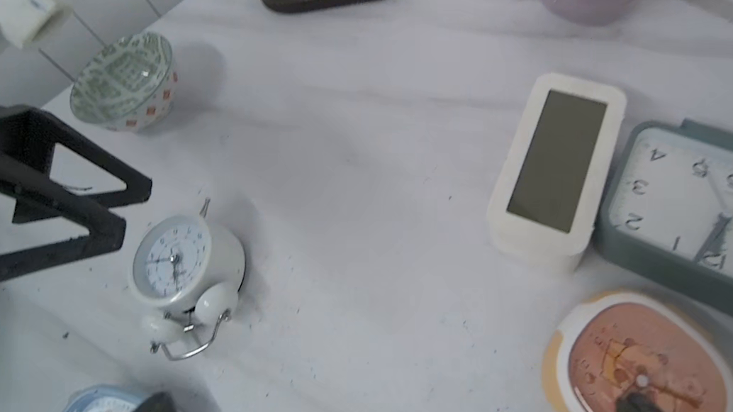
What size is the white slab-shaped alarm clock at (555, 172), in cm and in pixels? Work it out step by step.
Real span ≈ 14.5 cm
Opposite edges: (526, 261), (586, 80)
Apparent span = √((586 - 526)² + (261 - 80)²) = 191 px
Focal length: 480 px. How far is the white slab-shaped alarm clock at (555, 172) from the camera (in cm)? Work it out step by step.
Distance = focal length × real span / apparent span = 480 × 14.5 / 191 = 36.4 cm
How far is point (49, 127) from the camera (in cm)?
29.4
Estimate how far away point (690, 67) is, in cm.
42.5
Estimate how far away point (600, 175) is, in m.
0.345
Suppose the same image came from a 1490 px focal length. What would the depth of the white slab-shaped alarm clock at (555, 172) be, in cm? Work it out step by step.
Distance = focal length × real span / apparent span = 1490 × 14.5 / 191 = 113.1 cm
